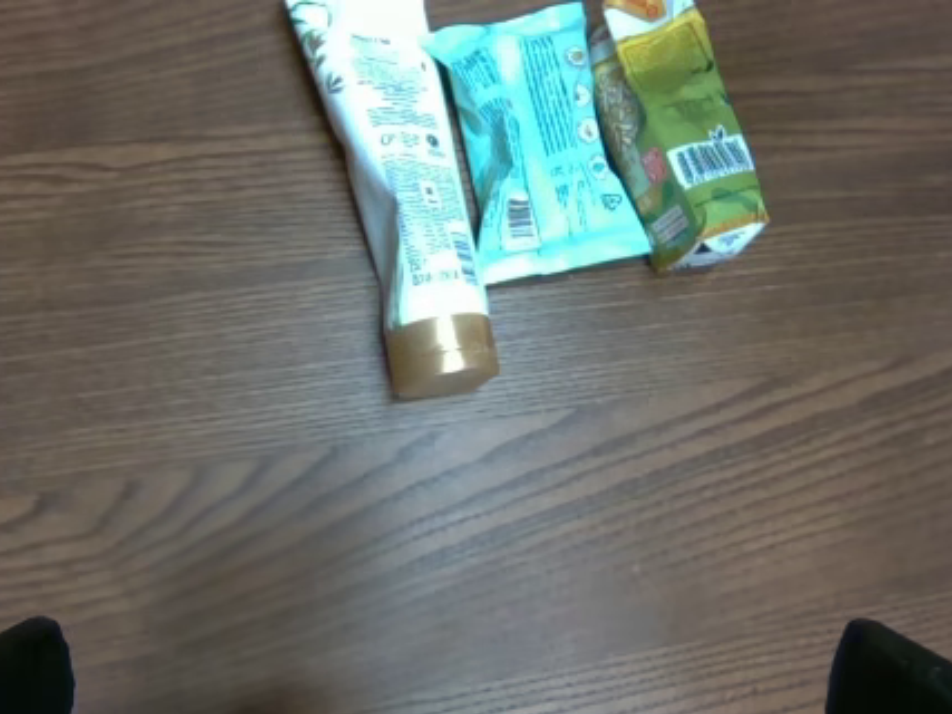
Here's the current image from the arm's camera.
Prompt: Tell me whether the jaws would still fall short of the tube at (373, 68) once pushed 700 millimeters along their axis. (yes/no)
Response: no

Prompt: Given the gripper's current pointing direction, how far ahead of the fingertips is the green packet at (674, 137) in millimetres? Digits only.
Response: 270

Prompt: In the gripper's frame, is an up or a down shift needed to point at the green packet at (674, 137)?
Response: up

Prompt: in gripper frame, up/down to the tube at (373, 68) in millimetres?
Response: up 64

